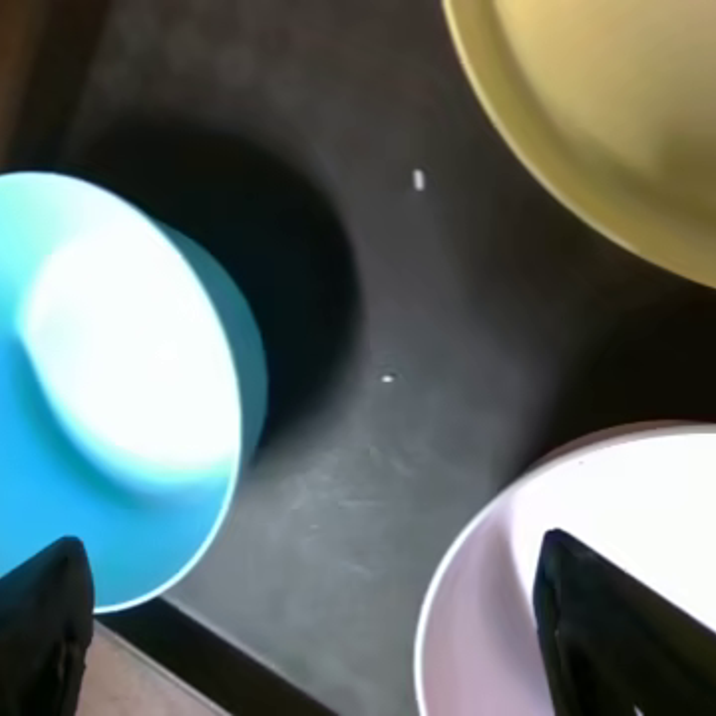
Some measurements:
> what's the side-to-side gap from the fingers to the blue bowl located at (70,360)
left: 8 cm
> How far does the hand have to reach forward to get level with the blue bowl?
13 cm
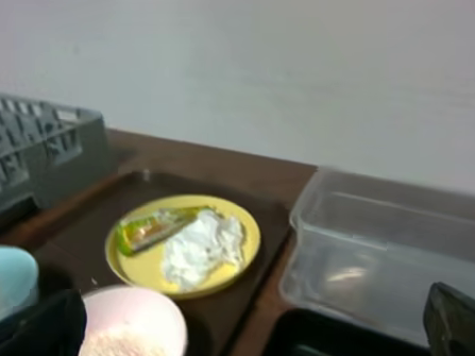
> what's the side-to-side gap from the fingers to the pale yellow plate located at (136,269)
left: 13 cm
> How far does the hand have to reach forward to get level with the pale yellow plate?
25 cm
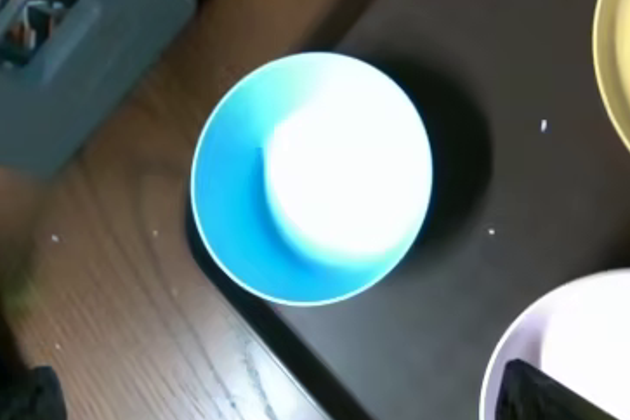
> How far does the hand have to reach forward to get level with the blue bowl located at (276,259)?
19 cm
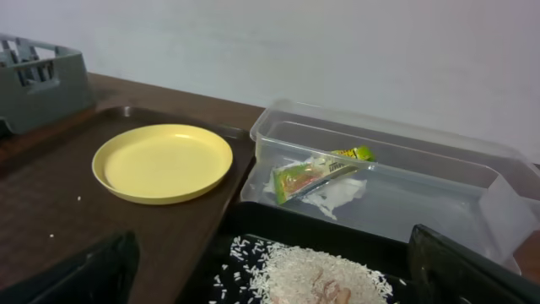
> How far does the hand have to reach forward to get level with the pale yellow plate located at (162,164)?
28 cm
